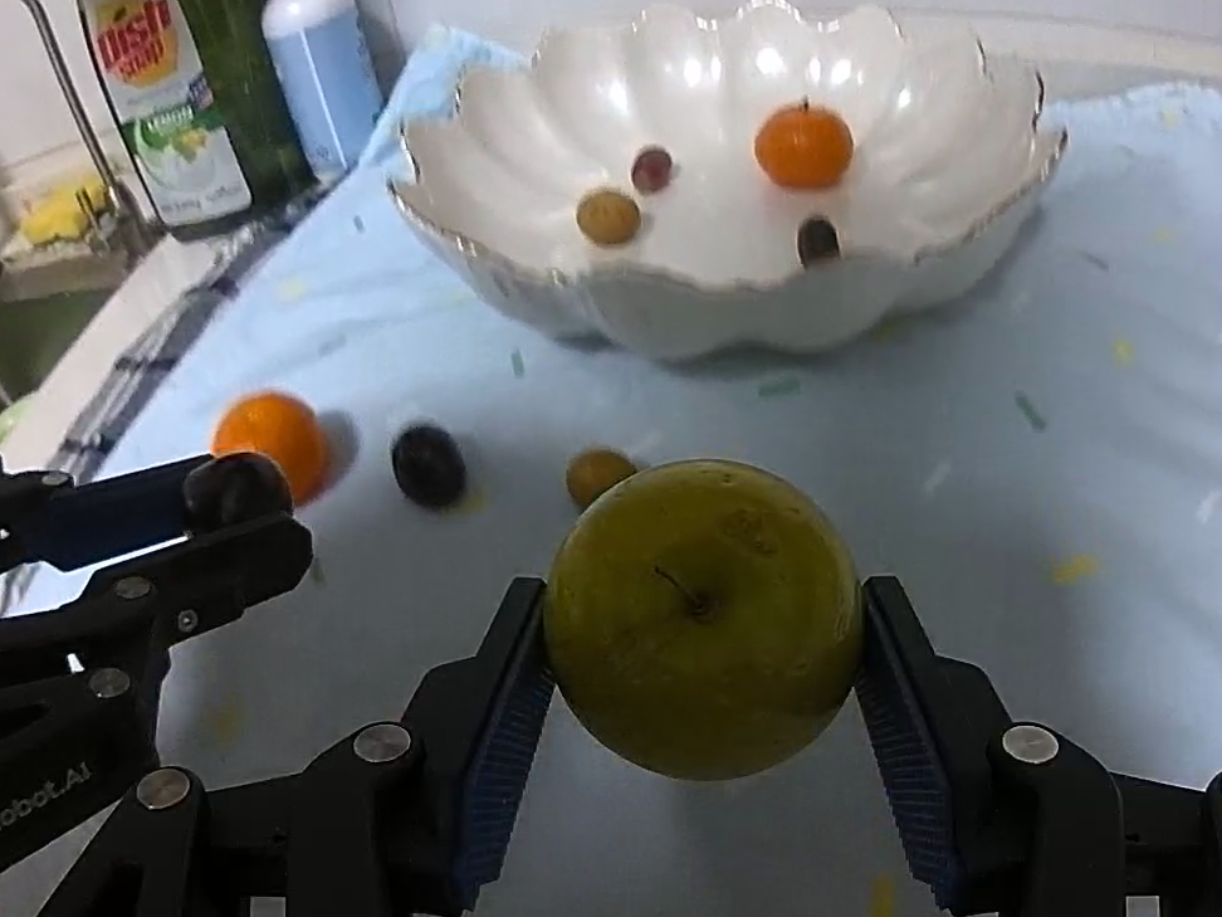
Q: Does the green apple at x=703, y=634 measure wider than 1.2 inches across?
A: yes
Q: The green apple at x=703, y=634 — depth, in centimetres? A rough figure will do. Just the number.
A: 9
